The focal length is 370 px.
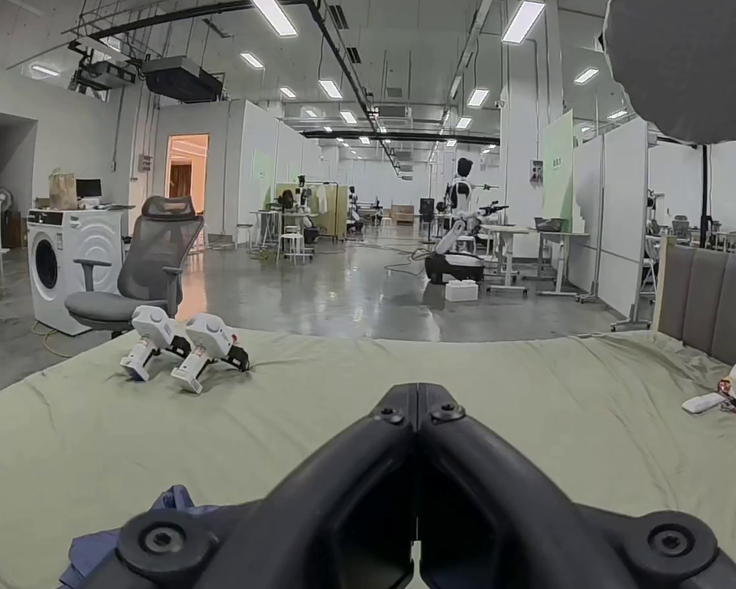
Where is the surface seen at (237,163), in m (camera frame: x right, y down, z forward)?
(-2.584, -2.414, 6.576)

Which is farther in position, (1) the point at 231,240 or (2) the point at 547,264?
(1) the point at 231,240

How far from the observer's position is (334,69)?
6825 mm

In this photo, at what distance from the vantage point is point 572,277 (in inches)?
160.56

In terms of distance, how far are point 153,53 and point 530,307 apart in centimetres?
807.7

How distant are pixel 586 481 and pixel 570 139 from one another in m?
4.182

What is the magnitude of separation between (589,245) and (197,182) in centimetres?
711.7

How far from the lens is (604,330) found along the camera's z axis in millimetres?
2564

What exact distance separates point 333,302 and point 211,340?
2.773 metres

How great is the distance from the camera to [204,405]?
804 millimetres

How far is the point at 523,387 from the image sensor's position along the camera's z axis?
90.2 cm

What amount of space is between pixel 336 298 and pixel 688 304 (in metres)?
3.157

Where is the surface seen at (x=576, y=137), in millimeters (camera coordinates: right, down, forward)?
(2532, -1853, 3714)

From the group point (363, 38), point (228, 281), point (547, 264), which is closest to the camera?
point (228, 281)

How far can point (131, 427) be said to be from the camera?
2.190 feet

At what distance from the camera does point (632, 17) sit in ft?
2.569

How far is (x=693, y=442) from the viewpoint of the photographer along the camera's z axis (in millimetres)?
531

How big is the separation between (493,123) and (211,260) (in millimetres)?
5935

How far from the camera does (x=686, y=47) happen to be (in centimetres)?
73.3

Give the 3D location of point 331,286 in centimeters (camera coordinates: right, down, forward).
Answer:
(-42.6, -9.0, 435.0)

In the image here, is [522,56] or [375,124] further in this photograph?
[375,124]

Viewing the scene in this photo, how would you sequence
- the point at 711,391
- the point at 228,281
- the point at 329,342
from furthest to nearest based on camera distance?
1. the point at 228,281
2. the point at 329,342
3. the point at 711,391

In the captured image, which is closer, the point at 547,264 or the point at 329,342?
the point at 329,342
